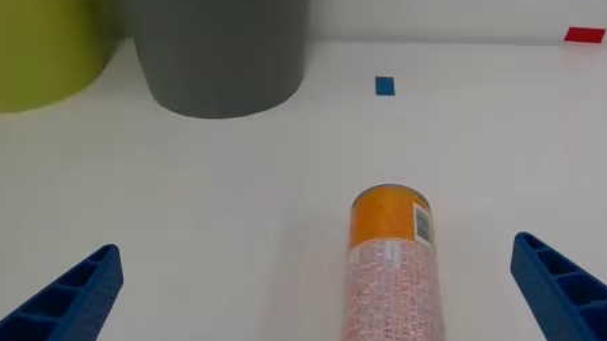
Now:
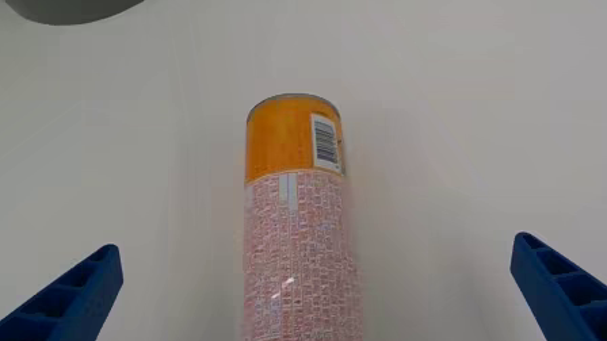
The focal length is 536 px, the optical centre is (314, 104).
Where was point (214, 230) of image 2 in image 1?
[308, 294]
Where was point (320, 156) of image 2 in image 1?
[419, 234]
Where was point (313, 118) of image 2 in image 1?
[415, 206]
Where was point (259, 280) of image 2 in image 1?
[363, 316]
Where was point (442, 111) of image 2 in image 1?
hidden
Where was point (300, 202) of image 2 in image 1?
[402, 263]
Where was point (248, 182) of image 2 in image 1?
[354, 246]
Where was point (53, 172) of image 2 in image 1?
[171, 223]
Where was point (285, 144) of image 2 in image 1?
[391, 219]
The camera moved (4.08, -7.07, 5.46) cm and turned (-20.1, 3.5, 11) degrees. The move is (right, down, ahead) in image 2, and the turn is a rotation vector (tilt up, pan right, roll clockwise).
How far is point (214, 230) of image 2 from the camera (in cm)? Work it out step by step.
In image 1: (308, 294)
Lens distortion: small
Corrected for the turn = (308, 294) rotated by (20.1, -3.5, -11) degrees = (293, 101)
Disparity in y = 101 - 230 = -129 px
Pixels from centre = 101 - 104 = -3 px
Depth = (focal length · move down - pixels from centre · move ahead) / disparity = (536 · (-7.07) - (-3) · 5.46) / (-129) = (-3789.52 - (-16.38)) / (-129) = -3773.14 / (-129) = 29.2 cm
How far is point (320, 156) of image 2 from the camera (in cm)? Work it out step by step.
In image 1: (419, 234)
Lens distortion: small
Corrected for the turn = (419, 234) rotated by (20.1, -3.5, -11) degrees = (388, 25)
Disparity in y = 25 - 156 = -131 px
Pixels from centre = 25 - 104 = -79 px
Depth = (focal length · move down - pixels from centre · move ahead) / disparity = (536 · (-7.07) - (-79) · 5.46) / (-131) = (-3789.52 - (-431.34)) / (-131) = -3358.18 / (-131) = 25.6 cm
